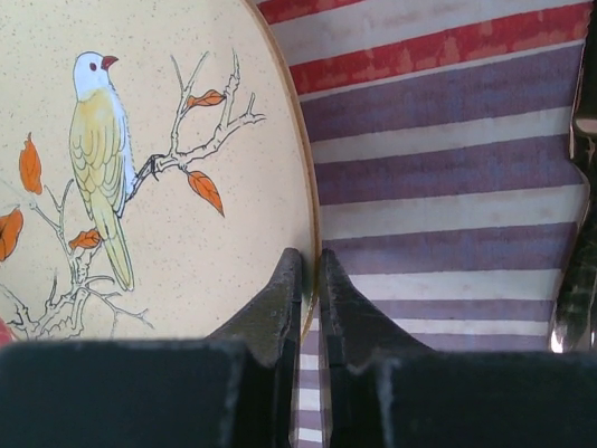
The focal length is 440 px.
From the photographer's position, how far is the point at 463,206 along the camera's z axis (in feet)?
0.466

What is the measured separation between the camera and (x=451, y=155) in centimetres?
13.9

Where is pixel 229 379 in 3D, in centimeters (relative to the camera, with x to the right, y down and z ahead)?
(-0.5, 1.2, 3.3)

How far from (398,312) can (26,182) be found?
0.608 ft

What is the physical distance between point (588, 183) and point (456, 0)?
0.067 m

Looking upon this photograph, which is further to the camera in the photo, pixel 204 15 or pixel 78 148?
pixel 78 148

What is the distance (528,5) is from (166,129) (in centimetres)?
13.2

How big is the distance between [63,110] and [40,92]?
0.52 inches

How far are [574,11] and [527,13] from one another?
1.2cm

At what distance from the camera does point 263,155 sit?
5.99 inches

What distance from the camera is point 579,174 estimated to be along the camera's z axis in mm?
125

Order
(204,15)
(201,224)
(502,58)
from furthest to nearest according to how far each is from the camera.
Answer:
(201,224) > (204,15) > (502,58)

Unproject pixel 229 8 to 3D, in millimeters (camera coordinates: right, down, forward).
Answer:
(-22, -70, 140)

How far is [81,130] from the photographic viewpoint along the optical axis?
193 millimetres

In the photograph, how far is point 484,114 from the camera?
13.2 cm

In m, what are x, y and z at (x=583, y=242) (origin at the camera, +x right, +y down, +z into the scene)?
(0.087, 0.006, 0.129)

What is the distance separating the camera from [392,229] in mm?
154

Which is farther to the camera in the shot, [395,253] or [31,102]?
[31,102]

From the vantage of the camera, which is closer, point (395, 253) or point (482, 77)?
point (482, 77)

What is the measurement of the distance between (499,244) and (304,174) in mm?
68

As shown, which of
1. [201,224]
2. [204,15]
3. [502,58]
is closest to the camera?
[502,58]

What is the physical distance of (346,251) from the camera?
0.164 meters

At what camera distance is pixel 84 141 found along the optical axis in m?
0.194
